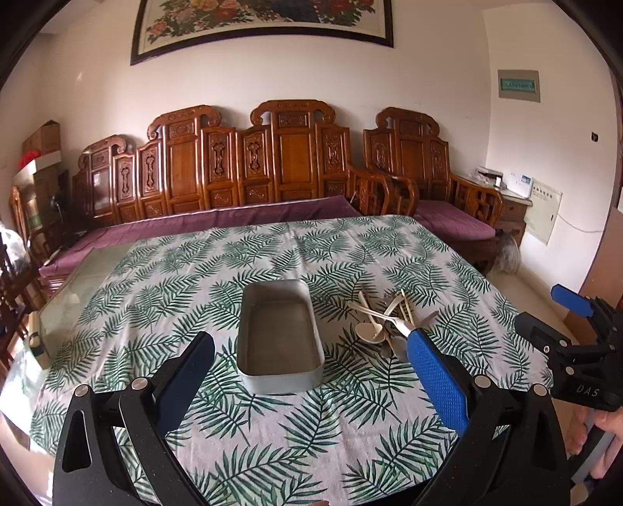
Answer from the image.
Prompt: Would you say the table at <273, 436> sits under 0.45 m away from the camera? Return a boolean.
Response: true

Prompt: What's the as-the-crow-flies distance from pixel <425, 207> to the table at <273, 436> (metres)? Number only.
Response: 1.430

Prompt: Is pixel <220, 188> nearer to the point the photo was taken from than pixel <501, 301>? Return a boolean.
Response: false

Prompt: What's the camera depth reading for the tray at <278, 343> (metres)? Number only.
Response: 0.395

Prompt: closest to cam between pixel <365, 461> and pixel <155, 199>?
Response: pixel <365, 461>

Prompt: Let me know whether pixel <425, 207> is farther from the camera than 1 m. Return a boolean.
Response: true

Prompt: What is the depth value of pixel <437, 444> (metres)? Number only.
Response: 0.222

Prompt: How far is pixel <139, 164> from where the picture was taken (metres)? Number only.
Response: 1.177

